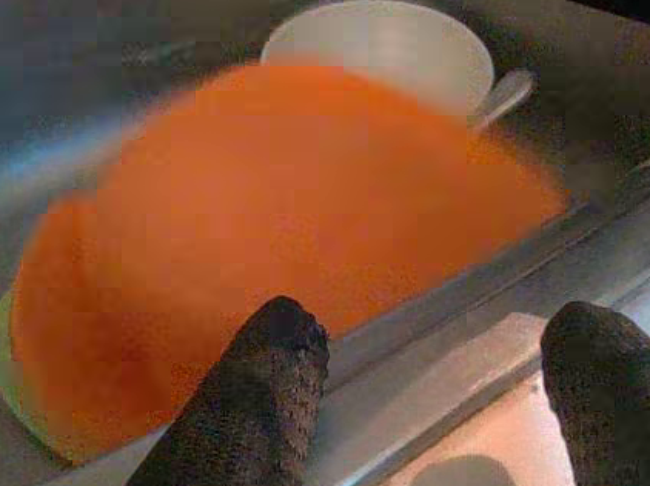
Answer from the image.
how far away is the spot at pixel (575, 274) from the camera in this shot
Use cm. 14.4 cm.
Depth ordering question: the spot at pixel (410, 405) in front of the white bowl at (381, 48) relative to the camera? Yes.
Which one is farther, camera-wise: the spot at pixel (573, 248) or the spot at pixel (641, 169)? The spot at pixel (641, 169).
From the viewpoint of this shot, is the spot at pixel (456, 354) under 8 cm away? No.
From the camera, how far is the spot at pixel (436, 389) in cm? 12.3 cm.
